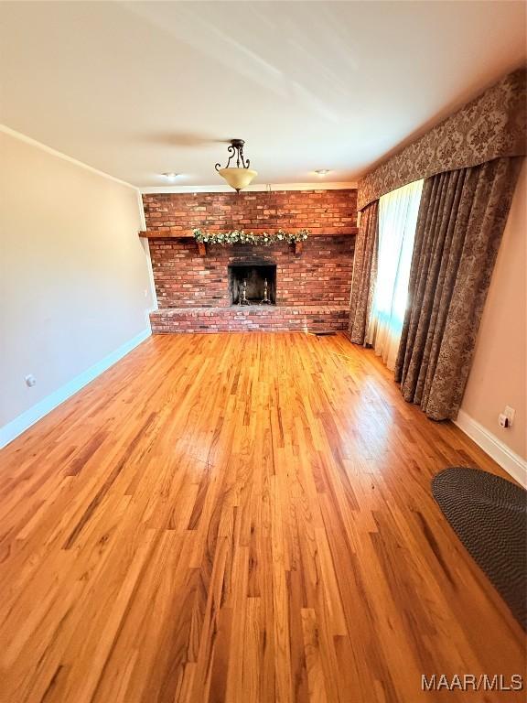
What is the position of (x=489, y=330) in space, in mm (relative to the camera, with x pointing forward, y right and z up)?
(1828, 1509, 137)

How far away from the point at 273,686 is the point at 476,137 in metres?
2.86

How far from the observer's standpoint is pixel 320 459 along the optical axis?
1.86m

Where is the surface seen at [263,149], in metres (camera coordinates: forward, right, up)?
(2.68, 0.00, 1.97)

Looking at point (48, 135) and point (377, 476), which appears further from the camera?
point (48, 135)

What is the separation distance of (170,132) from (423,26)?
180 centimetres

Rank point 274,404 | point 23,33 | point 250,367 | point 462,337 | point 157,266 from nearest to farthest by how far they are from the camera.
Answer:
1. point 23,33
2. point 462,337
3. point 274,404
4. point 250,367
5. point 157,266

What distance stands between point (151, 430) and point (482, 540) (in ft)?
7.02

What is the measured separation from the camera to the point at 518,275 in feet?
5.31

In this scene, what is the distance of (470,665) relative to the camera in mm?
928

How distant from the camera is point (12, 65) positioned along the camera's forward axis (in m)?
1.36

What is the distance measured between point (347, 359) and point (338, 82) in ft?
8.67

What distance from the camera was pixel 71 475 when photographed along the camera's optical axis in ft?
5.78

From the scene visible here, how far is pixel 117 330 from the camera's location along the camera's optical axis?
371 cm

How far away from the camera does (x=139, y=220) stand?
4.43 m

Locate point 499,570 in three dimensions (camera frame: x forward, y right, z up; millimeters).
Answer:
(1190, 1022, -951)

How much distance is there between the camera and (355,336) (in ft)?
13.3

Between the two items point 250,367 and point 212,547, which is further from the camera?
point 250,367

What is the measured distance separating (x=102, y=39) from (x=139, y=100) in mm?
541

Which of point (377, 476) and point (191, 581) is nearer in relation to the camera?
point (191, 581)

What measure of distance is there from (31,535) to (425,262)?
319 centimetres

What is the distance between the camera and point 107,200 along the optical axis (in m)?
3.51

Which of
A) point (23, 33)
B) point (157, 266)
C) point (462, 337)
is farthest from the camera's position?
point (157, 266)
